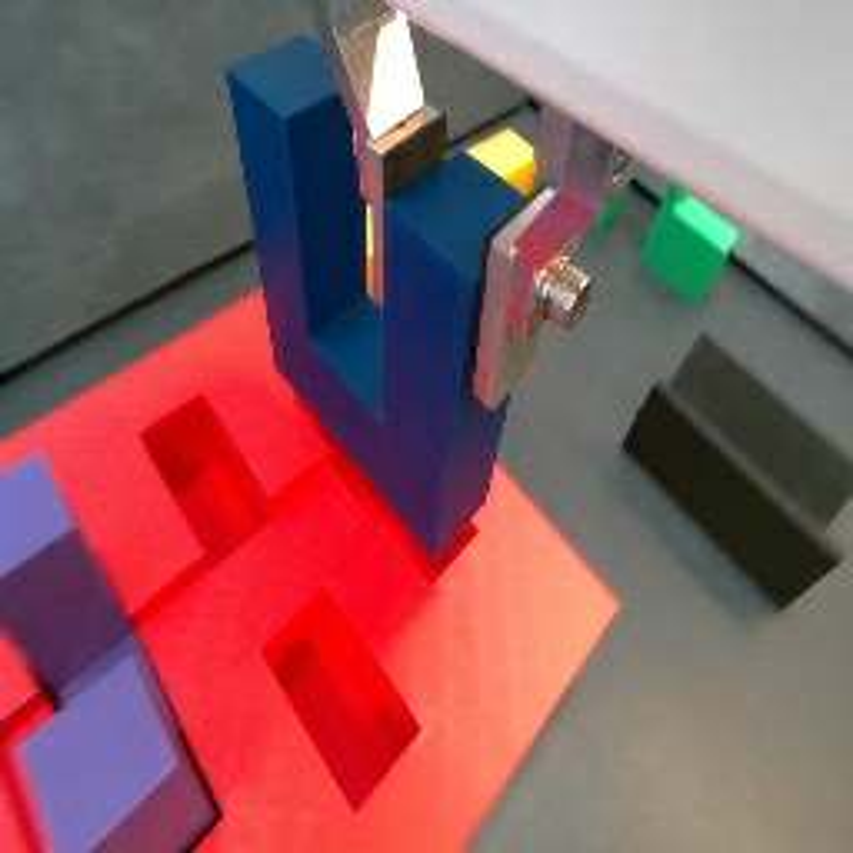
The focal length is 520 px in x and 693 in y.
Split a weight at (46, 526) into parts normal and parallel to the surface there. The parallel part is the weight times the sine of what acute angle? About 1°.
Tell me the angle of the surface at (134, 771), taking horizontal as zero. About 2°.
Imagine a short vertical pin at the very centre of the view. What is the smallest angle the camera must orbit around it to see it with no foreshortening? About 50°.
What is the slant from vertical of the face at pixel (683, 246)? About 0°.
